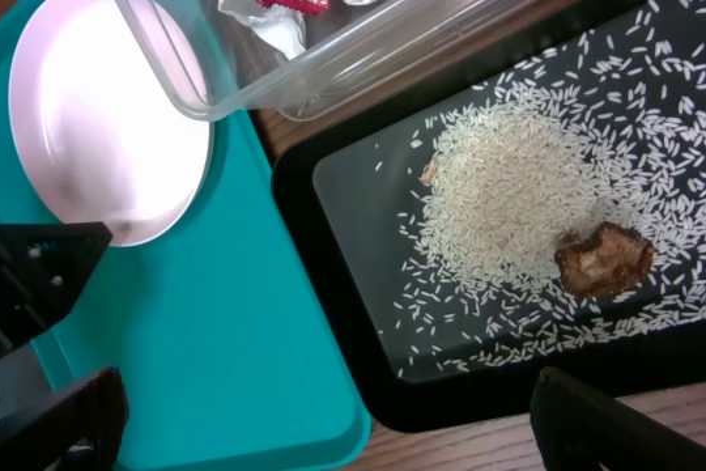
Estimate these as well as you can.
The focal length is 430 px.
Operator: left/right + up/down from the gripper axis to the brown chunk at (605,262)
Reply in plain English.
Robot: The gripper should go 14.4 cm to the right and 3.3 cm down.
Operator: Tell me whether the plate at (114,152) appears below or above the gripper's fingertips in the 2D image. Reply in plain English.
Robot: In the 2D image, the plate at (114,152) is above the gripper's fingertips.
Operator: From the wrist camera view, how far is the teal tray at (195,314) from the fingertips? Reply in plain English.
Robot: 27.2 cm from the fingertips.
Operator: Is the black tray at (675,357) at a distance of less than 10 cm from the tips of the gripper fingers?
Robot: nope
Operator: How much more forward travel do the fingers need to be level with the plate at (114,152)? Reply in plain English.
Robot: About 25.4 cm along the axis.
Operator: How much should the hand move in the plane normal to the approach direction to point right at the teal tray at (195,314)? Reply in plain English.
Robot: The in-plane displacement from the gripper axis to the teal tray at (195,314) amounts to 10.8 cm to the left and 13.1 cm down.
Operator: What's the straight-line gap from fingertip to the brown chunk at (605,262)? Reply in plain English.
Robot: Approximately 19.2 cm.
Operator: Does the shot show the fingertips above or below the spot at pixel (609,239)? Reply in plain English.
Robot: The fingertips appear below the spot at pixel (609,239) in the shot.
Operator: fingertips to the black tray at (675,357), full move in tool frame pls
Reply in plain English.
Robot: In the gripper's frame, the offset from the fingertips to the black tray at (675,357) is 19.4 cm to the right, 9.0 cm down and 11.5 cm forward.
